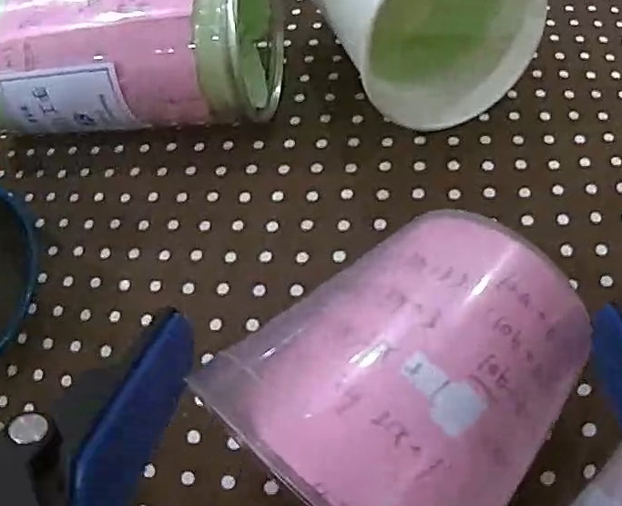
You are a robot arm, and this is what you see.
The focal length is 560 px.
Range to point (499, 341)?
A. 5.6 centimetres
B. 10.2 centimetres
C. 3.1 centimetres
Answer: B
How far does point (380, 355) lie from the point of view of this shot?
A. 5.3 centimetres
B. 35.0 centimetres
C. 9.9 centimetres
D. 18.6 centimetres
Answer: C
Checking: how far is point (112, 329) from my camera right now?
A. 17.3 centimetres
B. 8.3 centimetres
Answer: A
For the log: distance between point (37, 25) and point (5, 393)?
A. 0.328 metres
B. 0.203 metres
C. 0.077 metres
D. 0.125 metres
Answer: D
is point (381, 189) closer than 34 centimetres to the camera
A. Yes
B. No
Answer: A
